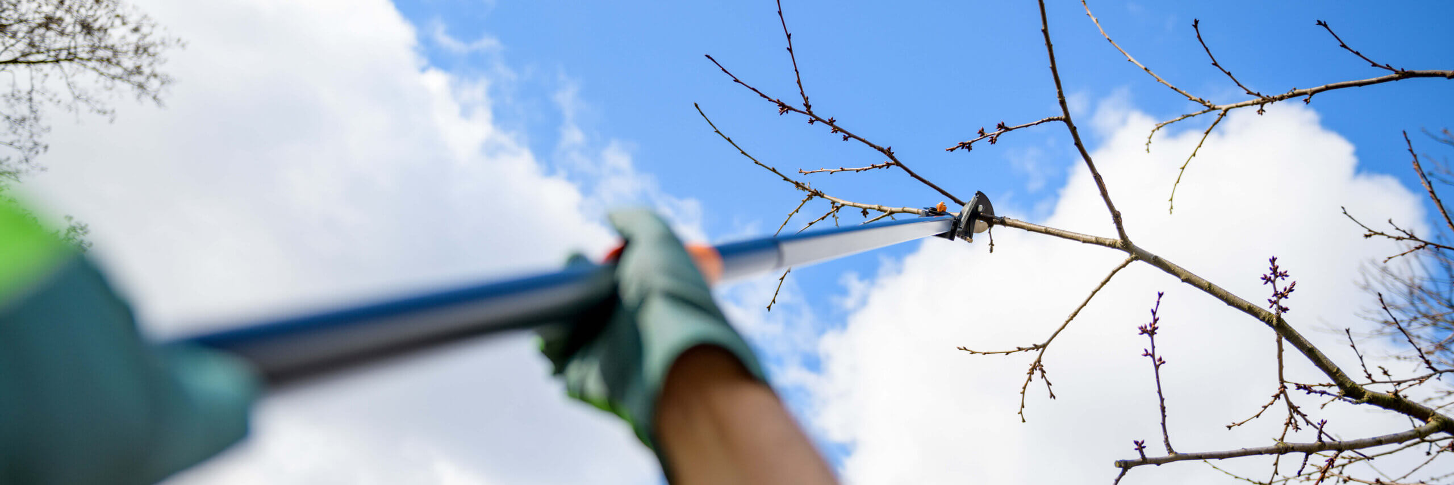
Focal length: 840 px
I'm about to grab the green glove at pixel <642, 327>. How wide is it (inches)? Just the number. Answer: 4.3
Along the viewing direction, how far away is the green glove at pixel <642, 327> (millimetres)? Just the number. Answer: 502
